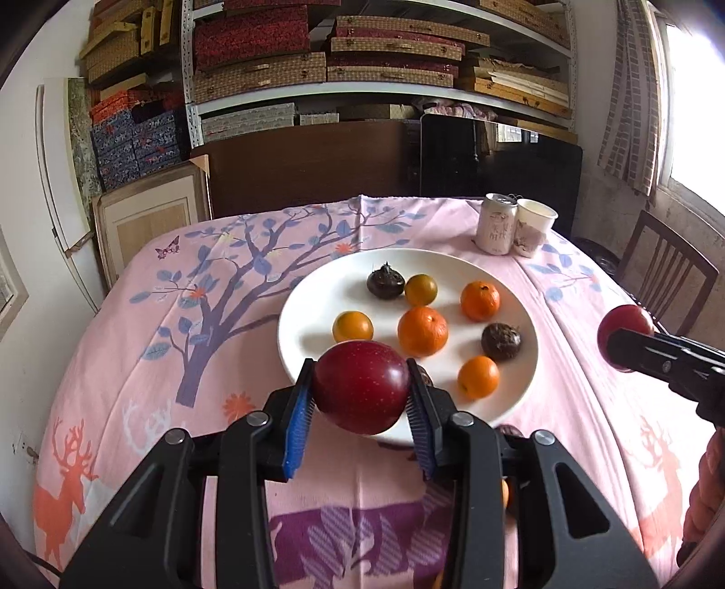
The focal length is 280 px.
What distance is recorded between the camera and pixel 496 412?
18.2 centimetres

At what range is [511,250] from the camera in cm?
42.5

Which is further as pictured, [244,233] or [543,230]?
[244,233]

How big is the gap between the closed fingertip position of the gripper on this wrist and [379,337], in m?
0.148

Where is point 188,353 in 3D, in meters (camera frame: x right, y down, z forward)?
(-0.187, 0.061, 0.263)

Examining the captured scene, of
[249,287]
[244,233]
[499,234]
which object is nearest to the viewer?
[249,287]

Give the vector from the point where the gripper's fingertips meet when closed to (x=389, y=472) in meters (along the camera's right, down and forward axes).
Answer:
(0.023, 0.095, 0.048)

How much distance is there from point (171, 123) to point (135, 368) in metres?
1.164

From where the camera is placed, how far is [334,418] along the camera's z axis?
0.098m

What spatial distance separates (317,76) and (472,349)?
42.57 inches

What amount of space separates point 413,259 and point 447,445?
303 mm

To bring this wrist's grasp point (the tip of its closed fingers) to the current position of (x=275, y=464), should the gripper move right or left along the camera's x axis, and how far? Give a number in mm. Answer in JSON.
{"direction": "left", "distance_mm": 21}

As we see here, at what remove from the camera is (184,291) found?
13.78 inches

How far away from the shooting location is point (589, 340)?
257 mm

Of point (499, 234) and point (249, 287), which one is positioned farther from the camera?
point (499, 234)

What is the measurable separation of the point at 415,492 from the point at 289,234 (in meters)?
0.418

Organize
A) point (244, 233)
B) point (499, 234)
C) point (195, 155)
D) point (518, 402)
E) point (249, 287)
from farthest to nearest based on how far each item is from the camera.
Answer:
point (195, 155) > point (244, 233) > point (499, 234) > point (249, 287) > point (518, 402)

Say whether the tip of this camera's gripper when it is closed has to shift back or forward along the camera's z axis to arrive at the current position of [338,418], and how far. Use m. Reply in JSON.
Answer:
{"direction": "back", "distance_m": 0.033}

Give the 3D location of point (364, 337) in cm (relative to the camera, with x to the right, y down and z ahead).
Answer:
(0.5, 3.5, 24.7)

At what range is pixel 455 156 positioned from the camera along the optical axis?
978mm

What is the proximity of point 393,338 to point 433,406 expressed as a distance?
7.55 inches

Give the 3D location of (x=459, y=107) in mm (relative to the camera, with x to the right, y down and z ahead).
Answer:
(450, -855, 976)

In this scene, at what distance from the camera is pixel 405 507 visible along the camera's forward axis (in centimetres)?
15.6

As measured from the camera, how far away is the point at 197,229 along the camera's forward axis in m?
0.495

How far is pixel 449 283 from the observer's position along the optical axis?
33.6 centimetres

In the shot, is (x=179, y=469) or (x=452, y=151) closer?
(x=179, y=469)

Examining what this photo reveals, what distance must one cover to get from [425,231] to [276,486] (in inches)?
17.07
